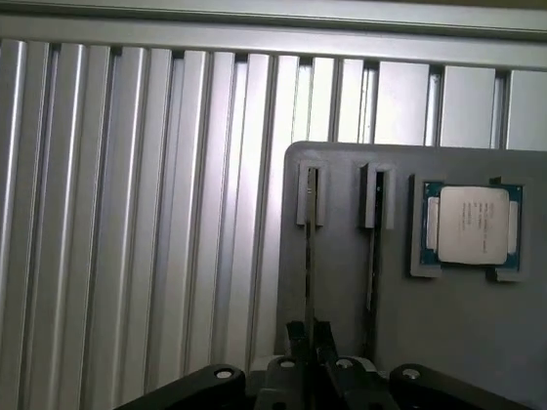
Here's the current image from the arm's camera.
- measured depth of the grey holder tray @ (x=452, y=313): 21.7 cm
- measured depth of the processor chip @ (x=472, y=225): 20.6 cm
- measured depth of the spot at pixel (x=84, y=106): 24.5 cm
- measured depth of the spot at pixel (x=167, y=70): 24.4 cm
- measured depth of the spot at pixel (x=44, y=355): 23.5 cm
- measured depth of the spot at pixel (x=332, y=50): 23.8 cm
